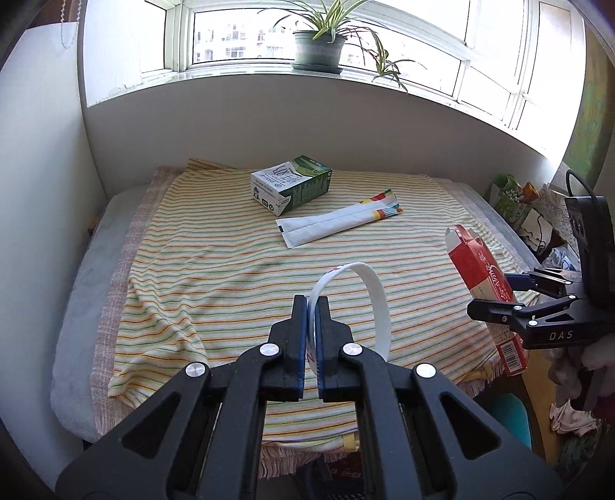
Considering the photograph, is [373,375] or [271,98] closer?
[373,375]

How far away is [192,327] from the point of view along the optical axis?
180mm

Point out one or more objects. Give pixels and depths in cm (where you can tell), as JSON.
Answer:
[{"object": "white wall", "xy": [269, 123], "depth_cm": 37.2}, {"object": "striped cloth", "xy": [215, 277], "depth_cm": 22.7}, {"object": "white band", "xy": [381, 315]}, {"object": "potted plant", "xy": [321, 46], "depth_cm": 44.4}, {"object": "wide white-framed window", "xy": [346, 50]}]

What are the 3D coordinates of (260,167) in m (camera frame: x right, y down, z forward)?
(-0.091, -0.145, 0.423)

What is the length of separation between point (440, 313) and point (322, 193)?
237 mm

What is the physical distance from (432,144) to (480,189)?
1.033ft

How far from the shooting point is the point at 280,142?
0.400 meters

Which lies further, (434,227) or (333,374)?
(434,227)

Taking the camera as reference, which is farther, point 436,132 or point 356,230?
point 436,132

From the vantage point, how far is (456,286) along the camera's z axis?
250 mm

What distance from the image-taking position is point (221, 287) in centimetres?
21.5

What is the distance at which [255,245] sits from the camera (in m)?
0.267

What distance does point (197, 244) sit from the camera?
259 millimetres

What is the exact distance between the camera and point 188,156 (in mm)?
377

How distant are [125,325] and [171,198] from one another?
218 mm

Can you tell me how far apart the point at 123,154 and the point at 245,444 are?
499 mm

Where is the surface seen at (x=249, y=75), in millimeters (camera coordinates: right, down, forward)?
(-98, -277, 308)

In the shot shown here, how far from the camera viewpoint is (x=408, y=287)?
0.243 meters
